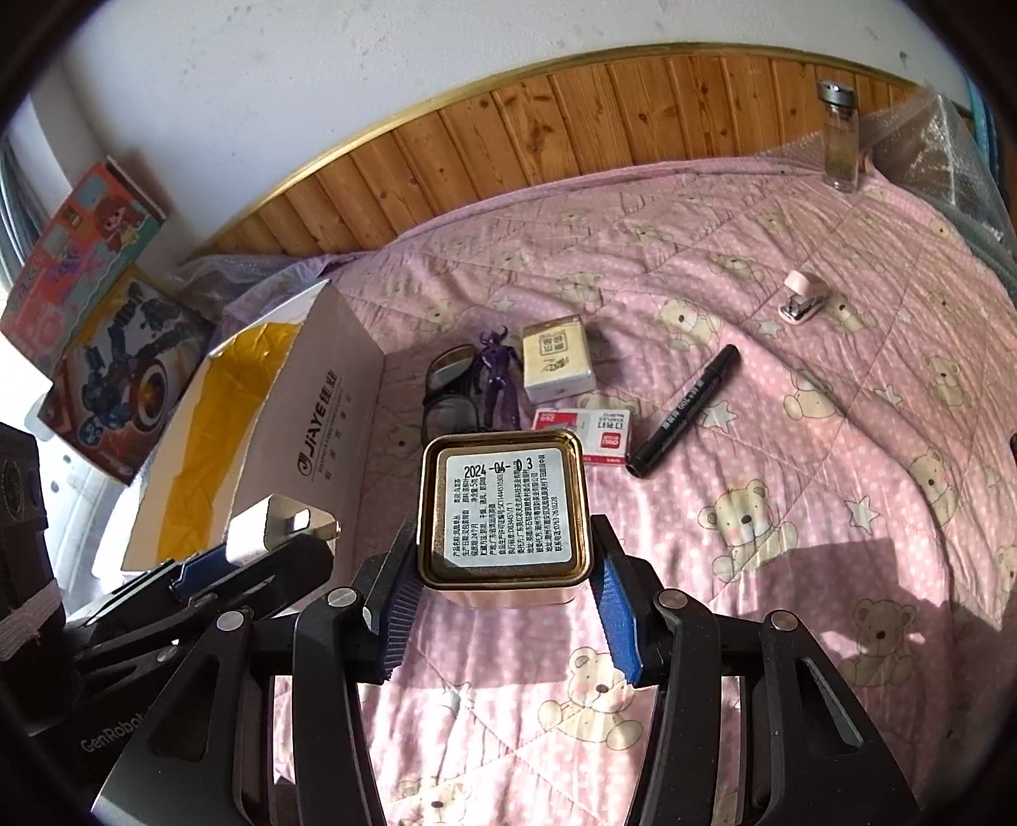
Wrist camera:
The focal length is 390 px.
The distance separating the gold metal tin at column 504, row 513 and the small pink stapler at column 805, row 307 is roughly 337 mm.
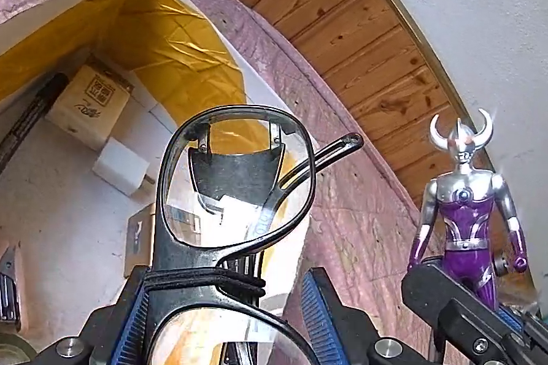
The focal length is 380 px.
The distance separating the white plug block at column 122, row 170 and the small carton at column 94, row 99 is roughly 65 mm.
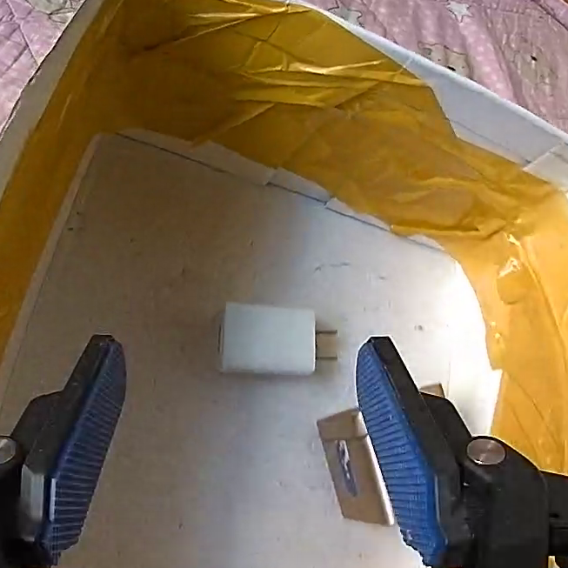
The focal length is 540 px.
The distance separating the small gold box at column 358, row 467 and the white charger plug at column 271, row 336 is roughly 69 mm.
